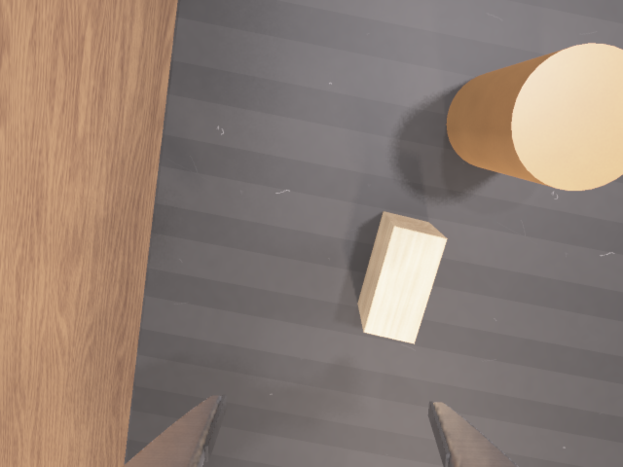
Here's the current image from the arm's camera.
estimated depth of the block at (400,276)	23 cm
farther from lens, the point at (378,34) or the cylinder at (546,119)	the point at (378,34)
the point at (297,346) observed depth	28 cm
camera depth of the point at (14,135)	94 cm
